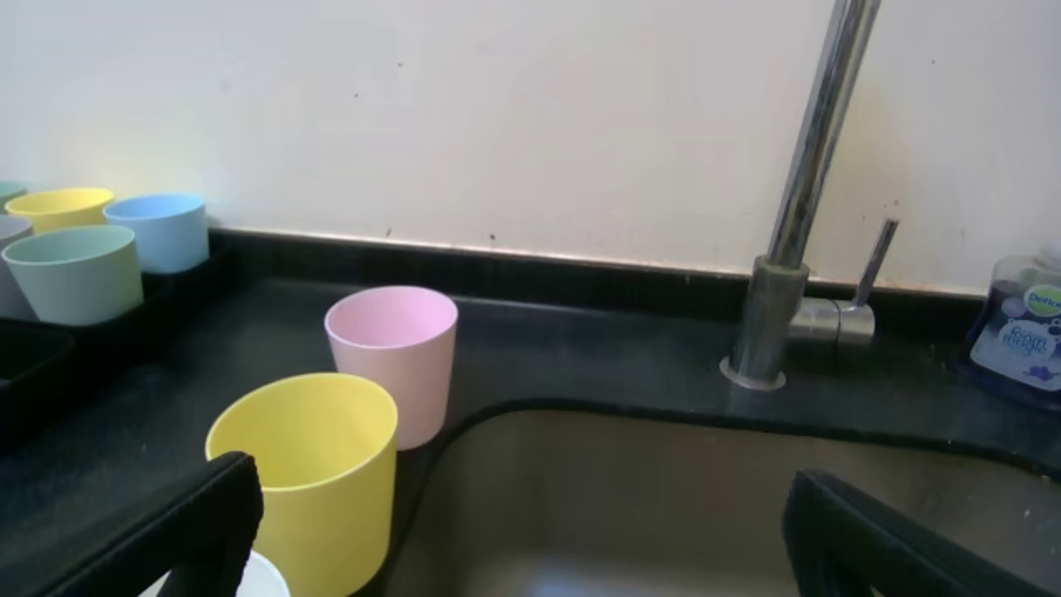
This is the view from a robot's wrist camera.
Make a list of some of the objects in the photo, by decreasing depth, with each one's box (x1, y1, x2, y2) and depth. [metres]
1. yellow cup: [5, 187, 114, 234]; 0.469 m
2. blue cup: [104, 194, 209, 274]; 0.447 m
3. soap bottle: [967, 239, 1061, 411]; 0.395 m
4. metal faucet: [721, 0, 899, 390]; 0.369 m
5. green cup: [2, 226, 143, 325]; 0.361 m
6. pink cup: [325, 287, 458, 449]; 0.352 m
7. black tray: [0, 322, 76, 454]; 0.324 m
8. sink: [385, 410, 1061, 597]; 0.303 m
9. yellow cup: [206, 373, 398, 597]; 0.267 m

